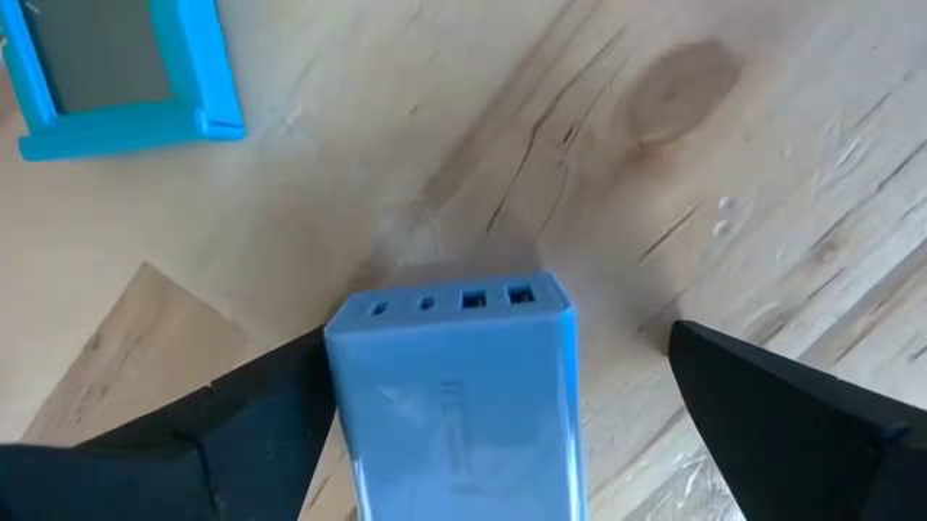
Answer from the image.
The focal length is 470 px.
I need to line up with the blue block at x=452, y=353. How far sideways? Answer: left: 1.4cm
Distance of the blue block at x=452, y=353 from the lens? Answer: 7.7cm
